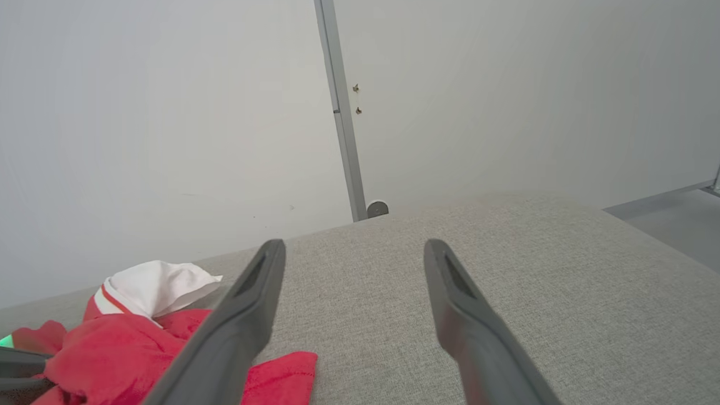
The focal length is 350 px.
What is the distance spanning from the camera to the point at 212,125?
1.629 feet

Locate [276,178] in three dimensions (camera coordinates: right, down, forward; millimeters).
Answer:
(-133, -38, 554)

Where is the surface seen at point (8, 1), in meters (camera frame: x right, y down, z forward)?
(-0.414, -0.237, 0.373)

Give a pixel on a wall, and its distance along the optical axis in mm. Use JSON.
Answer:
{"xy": [108, 74], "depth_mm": 435}

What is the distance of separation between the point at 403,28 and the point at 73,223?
0.579m

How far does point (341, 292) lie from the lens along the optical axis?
0.303 metres

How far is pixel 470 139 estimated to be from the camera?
661mm

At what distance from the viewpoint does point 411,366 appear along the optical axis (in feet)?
0.760

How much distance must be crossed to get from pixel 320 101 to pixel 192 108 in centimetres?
18.2

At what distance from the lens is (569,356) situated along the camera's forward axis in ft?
0.749

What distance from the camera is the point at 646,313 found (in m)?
0.251

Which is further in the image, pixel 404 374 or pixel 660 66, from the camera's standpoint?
pixel 660 66

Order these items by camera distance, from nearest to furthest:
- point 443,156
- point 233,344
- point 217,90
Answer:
point 233,344, point 217,90, point 443,156

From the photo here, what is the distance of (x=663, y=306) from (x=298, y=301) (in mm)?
271

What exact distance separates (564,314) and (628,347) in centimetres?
4.0

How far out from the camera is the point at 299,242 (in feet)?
1.278

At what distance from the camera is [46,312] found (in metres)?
0.355

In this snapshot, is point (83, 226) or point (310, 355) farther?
point (83, 226)
